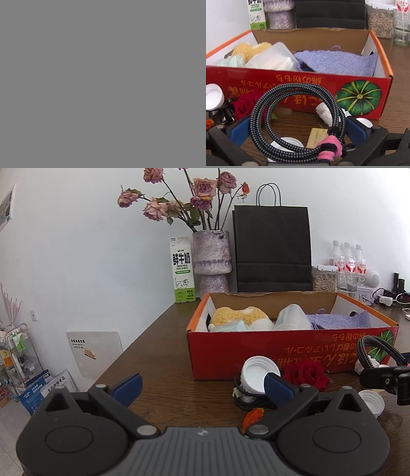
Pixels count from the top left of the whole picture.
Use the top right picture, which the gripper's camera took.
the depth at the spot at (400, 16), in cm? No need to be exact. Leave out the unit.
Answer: 47
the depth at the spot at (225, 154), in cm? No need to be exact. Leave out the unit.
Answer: 6
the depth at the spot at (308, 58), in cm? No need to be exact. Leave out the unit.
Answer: 29
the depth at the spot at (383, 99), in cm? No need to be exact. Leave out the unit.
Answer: 20
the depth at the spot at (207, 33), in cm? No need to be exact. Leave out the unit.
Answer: 87
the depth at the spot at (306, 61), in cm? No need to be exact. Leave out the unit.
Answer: 28
